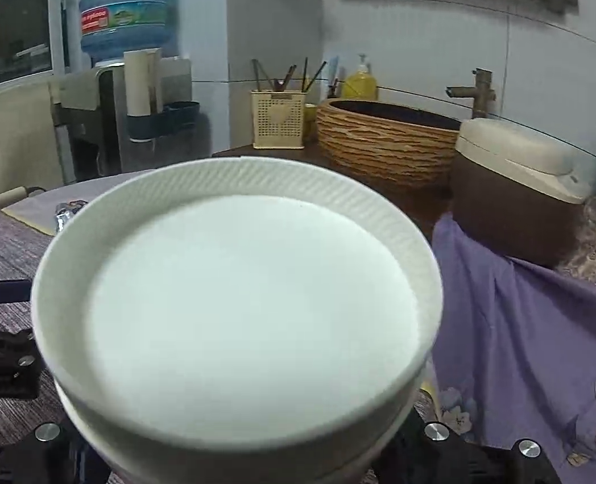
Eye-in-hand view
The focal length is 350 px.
The point at (231, 283) has a depth from the camera of 80 millimetres.
The point at (196, 245) has a depth from the camera of 89 millimetres.
The point at (135, 136) has a depth from the camera of 773 millimetres.
The point at (148, 266) has a depth from the camera of 81 millimetres.
